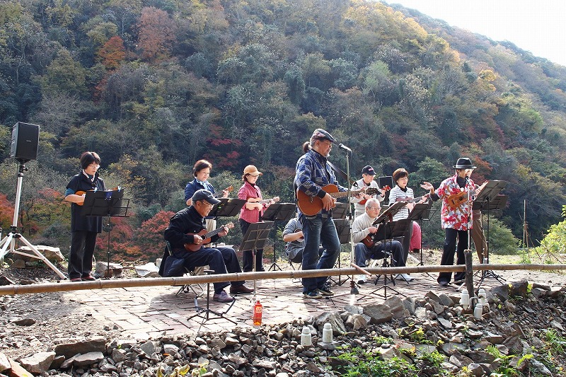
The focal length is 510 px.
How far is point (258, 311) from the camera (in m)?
4.770
